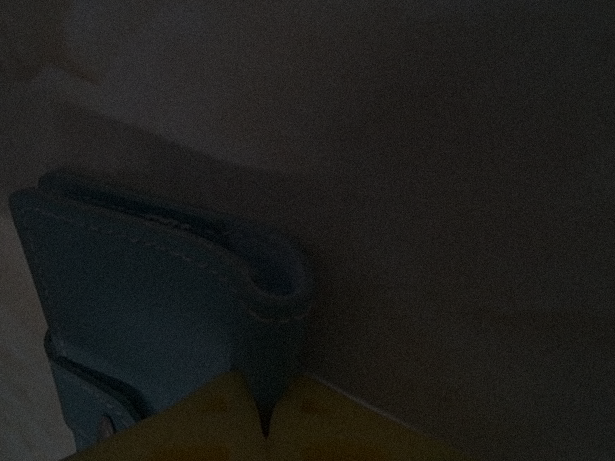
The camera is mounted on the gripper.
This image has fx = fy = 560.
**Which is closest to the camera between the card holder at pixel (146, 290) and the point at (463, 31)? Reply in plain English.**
The nearer one is the point at (463, 31).

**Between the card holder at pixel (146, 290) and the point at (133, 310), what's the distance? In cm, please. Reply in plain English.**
~0.7 cm

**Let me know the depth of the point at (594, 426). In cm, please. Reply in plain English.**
Roughly 7.6 cm.

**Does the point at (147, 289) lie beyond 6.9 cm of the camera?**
yes

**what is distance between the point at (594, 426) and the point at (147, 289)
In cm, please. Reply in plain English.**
Best guess: 6.9 cm.

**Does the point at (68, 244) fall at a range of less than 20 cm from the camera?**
yes

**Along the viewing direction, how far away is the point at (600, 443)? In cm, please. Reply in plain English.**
7.7 cm from the camera.

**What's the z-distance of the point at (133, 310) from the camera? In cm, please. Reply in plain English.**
Estimated at 10.0 cm.

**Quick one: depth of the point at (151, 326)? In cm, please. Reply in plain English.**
That's 9.8 cm.

